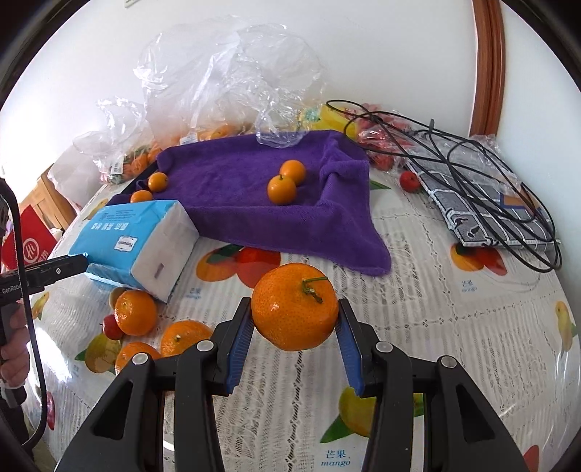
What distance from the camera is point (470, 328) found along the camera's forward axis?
129mm

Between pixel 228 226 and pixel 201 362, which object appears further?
pixel 228 226

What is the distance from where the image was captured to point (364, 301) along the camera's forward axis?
163 mm

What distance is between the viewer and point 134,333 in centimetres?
13.9

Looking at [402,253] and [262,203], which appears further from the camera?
[262,203]

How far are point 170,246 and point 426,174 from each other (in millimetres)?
302

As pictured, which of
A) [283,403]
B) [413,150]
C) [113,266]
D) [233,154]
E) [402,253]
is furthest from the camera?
[233,154]

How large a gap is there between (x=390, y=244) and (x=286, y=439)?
183 mm

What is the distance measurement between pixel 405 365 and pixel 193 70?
413 millimetres

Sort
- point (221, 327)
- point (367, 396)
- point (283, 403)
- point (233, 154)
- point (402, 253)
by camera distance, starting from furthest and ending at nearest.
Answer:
point (233, 154)
point (402, 253)
point (283, 403)
point (221, 327)
point (367, 396)

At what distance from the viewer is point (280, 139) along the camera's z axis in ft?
0.961

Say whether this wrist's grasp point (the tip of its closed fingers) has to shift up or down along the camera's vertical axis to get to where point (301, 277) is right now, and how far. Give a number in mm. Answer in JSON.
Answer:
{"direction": "up", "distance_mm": 22}

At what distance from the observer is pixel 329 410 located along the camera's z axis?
111 millimetres

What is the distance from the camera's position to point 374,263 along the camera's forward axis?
6.95 inches

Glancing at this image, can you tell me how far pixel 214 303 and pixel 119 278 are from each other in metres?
0.093

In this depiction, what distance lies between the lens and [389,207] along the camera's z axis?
0.756 ft

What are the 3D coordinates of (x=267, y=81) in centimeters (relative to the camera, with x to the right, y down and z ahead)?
(-3.4, -20.0, 21.4)

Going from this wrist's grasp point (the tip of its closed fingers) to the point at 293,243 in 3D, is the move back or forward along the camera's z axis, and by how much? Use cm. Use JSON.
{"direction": "forward", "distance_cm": 6.6}

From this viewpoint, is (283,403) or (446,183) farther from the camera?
(446,183)

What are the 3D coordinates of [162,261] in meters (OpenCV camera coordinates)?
(-0.112, 0.012, 0.166)

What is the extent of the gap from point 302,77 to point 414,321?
11.96 inches

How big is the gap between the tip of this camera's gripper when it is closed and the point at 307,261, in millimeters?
69

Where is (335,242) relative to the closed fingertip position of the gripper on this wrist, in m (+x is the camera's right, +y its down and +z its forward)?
(0.032, -0.040, 0.053)

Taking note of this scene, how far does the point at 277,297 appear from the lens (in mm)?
97

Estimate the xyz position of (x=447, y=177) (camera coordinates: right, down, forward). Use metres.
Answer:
(0.199, -0.091, 0.232)

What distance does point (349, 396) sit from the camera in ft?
0.383

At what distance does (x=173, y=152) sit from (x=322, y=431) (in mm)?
472
